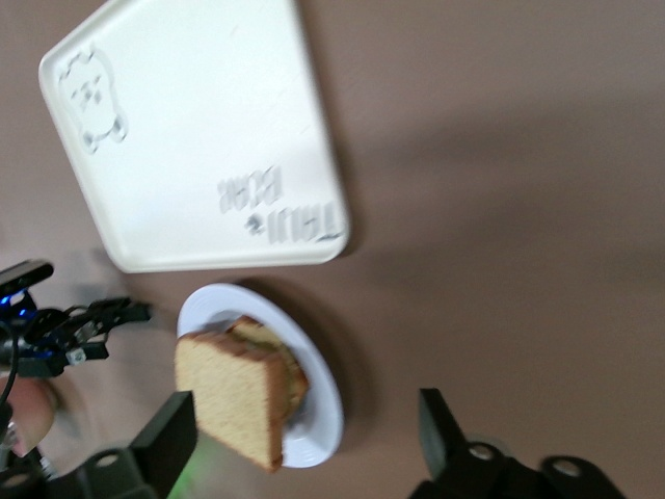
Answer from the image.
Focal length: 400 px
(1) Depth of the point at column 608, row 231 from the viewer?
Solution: Somewhere near 9.1 in.
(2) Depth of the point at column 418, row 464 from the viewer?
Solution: Somewhere near 15.0 in.
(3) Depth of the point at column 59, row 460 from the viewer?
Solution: Somewhere near 47.1 in.
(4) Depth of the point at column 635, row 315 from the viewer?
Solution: Somewhere near 9.4 in.
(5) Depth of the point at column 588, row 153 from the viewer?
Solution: Somewhere near 8.8 in.
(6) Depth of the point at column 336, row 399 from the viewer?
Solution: Somewhere near 14.3 in.
